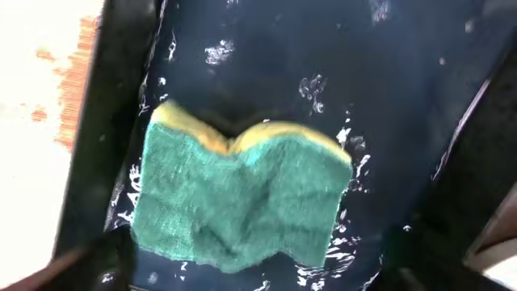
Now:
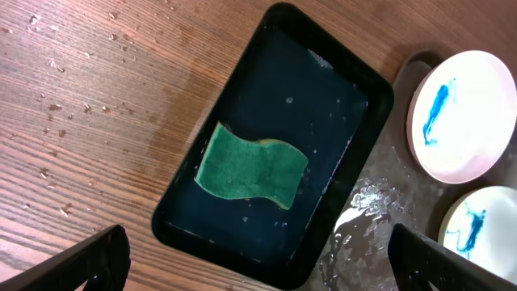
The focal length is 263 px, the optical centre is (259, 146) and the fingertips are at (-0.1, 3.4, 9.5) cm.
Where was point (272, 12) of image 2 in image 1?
out of view
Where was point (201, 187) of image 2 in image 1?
[140, 242]
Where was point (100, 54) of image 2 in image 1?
out of view
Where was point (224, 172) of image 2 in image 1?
[181, 212]
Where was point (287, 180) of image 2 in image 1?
[308, 214]
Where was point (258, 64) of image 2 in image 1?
out of view
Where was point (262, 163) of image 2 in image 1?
[247, 192]
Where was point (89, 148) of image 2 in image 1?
out of view
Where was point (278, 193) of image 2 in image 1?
[292, 241]
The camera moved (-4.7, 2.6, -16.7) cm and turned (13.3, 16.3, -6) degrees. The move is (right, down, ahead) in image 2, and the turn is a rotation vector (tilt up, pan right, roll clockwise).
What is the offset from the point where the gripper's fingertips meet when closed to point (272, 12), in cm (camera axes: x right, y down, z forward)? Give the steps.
Same point in image 1: out of view, so can't triangulate
Depth ~ 29.1 cm
Right of the camera = (x - centre x) * depth / focal length = (272 - 259) * 29.1 / 263 = 1.4 cm
Down from the camera = (y - centre y) * depth / focal length = (12 - 146) * 29.1 / 263 = -14.8 cm
Offset = (right, down, depth) - fingertips = (1.4, -14.8, 29.1) - (-0.1, 3.4, 9.5) = (1.5, -18.2, 19.6) cm
Would closing now pinch that exact spot? no
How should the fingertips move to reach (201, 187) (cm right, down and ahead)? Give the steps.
Same point in image 1: (140, 242)
Lens distortion: small
Corrected for the turn = (140, 242) rotated by (-13.3, -16.3, 6) degrees = (-12, 329)
Parallax in x = -12 - 201 = -213 px
Pixels from centre = -12 - 259 = -271 px
Depth = (focal length * move right - pixels from centre * move ahead) / parallax = (263 * (-4.7) - (-271) * (-16.7)) / (-213) = (-1236.1 - 4525.7) / (-213) = -5761.8 / (-213) = 27.1 cm
Right of the camera = (x - centre x) * depth / focal length = (201 - 259) * 27.1 / 263 = -6.0 cm
Down from the camera = (y - centre y) * depth / focal length = (187 - 146) * 27.1 / 263 = 4.2 cm
Offset = (right, down, depth) - fingertips = (-6.0, 4.2, 27.1) - (-0.1, 3.4, 9.5) = (-5.9, 0.8, 17.6) cm
Would closing now pinch that exact spot? no
